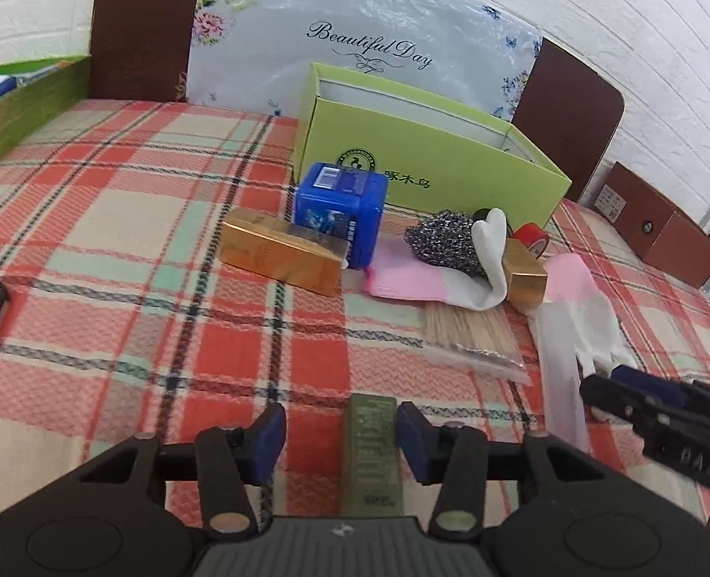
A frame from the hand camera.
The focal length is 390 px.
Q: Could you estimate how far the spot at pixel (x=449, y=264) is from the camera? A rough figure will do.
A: ~28 cm.
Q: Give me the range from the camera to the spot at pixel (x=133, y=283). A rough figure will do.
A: ~21 cm.
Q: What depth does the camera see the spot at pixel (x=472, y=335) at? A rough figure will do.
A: ~24 cm.
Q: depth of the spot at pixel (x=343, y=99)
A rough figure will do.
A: ~42 cm.
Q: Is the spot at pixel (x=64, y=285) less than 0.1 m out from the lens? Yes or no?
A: No.
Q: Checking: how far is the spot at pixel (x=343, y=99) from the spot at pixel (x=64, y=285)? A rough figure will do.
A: ~36 cm.
